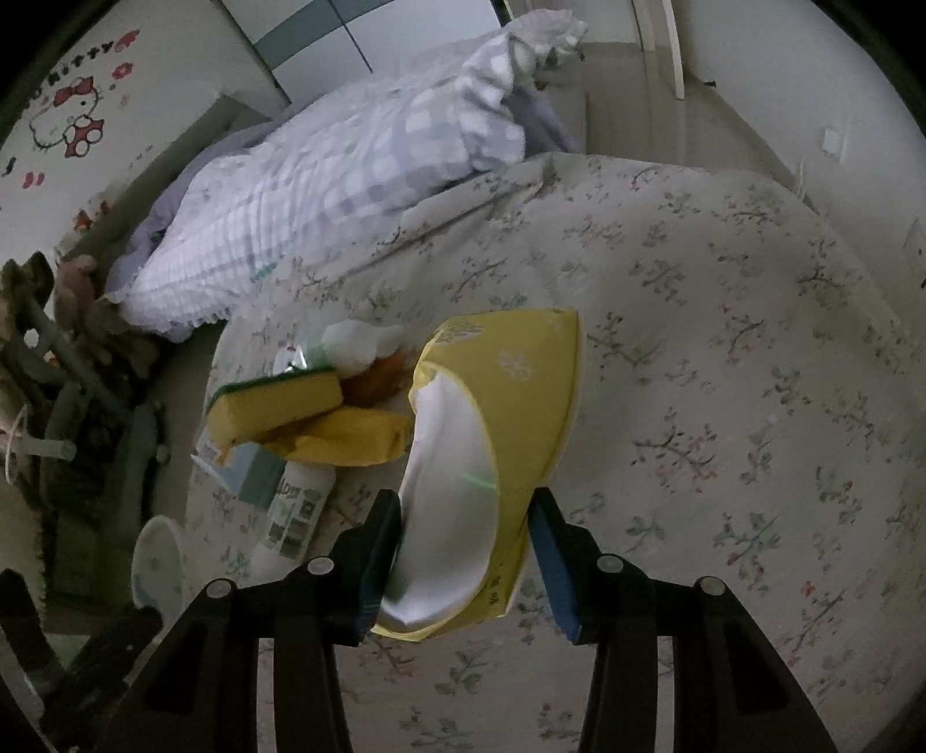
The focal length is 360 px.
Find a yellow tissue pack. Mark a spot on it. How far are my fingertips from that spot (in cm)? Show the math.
Where the fingertips would meet: at (468, 506), depth ≈ 12.9 cm
Yellow tissue pack: at (506, 369), depth ≈ 10.3 cm
Ahead = object depth − fingertip depth = 10.3 − 12.9 = -2.6 cm
Right of the fingertips ≈ 1.1 cm
Down from the fingertips ≈ -4.7 cm
Total distance = √(ahead² + right² + down²) = √((-2.6)² + 1.1² + (-4.7)²) = 5.5 cm
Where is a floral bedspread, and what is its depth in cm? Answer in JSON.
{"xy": [747, 440], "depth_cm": 16.2}
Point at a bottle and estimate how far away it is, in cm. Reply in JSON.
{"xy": [304, 490], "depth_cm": 20.9}
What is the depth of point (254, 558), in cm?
19.7
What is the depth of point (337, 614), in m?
0.060
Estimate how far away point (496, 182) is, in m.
0.261
